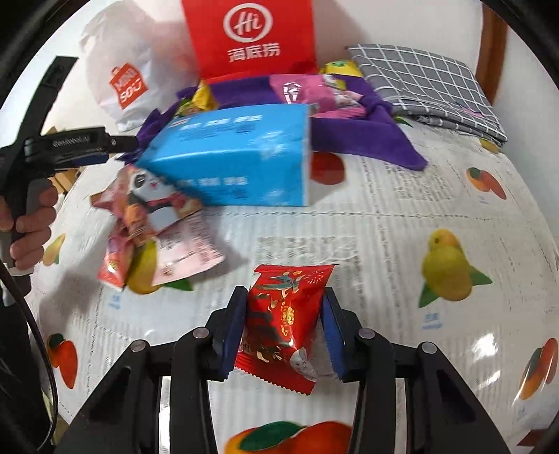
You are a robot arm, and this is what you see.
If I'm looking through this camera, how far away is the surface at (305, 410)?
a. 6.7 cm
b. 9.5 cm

b

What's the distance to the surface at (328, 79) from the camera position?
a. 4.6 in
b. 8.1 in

b

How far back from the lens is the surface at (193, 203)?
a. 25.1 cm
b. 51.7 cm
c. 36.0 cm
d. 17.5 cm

d

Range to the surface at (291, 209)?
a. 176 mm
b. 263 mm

a

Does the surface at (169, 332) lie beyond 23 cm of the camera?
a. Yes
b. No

b

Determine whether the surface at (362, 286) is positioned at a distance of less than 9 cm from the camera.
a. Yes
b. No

b

